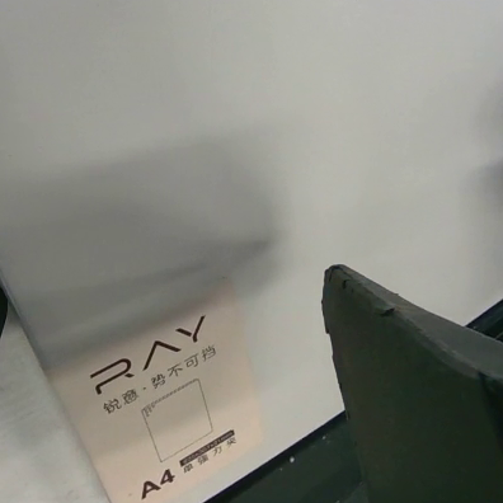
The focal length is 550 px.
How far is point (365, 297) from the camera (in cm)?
11.5
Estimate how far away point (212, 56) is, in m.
0.14
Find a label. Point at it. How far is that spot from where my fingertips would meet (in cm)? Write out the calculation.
Where the fingertips would meet: at (158, 274), depth: about 14.9 cm
Label: at (165, 402), depth: about 17.9 cm
Forward = object depth - fingertip depth = 17.9 - 14.9 = 3.0 cm
Right of the fingertips: about 0.1 cm
Down from the fingertips: about 4.5 cm
Distance = sqrt(forward^2 + right^2 + down^2) = sqrt(3.0^2 + 0.1^2 + 4.5^2) = 5.4 cm
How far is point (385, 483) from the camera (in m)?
0.10
